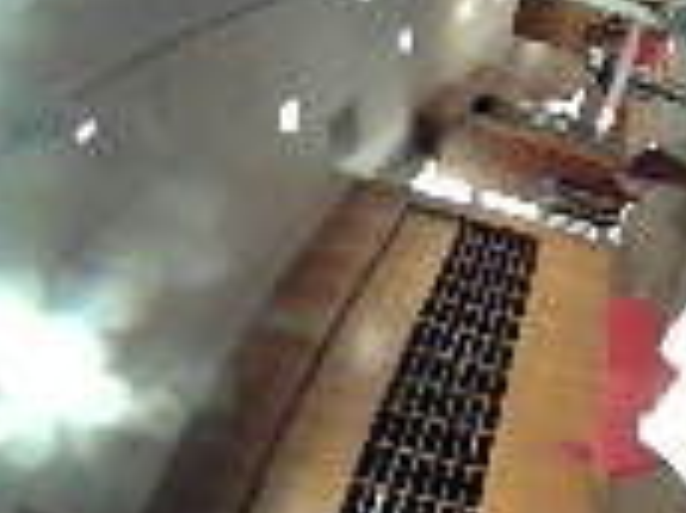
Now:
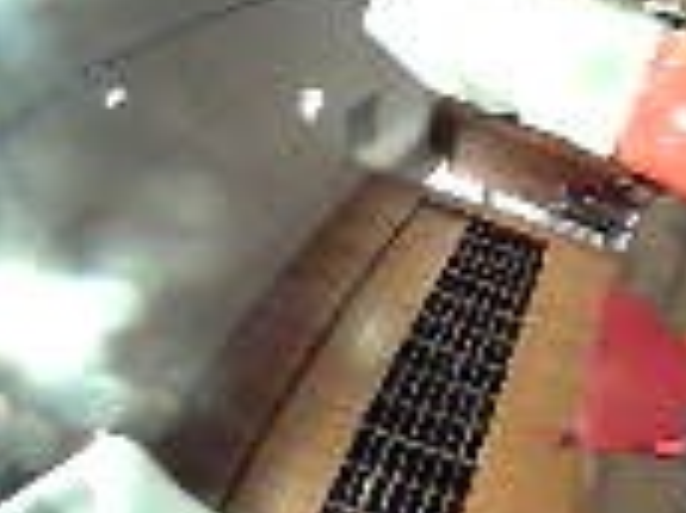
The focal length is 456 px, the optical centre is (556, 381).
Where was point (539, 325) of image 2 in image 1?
[539, 323]
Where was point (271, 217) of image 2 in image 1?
[260, 235]
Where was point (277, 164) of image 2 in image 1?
[263, 180]
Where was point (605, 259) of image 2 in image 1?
[600, 252]
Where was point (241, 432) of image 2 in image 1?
[245, 457]
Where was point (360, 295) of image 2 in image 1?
[358, 303]
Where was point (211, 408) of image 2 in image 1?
[214, 433]
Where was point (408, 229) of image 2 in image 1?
[399, 235]
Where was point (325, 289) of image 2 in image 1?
[320, 302]
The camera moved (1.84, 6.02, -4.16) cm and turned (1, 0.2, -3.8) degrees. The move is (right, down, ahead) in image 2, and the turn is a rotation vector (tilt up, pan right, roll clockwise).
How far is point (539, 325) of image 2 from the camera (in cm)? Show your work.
In image 1: (539, 323)
Lens distortion: small
Without the rotation = (539, 323) rotated by (-1, -0.2, 3.8) degrees = (541, 330)
Parallax in y = 330 - 325 = 5 px, too small to triangulate
Depth by eye ~ 384.2 cm
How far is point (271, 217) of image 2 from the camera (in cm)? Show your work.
In image 1: (260, 235)
Lens distortion: too large to triangulate
Depth by eye ~ 295.6 cm
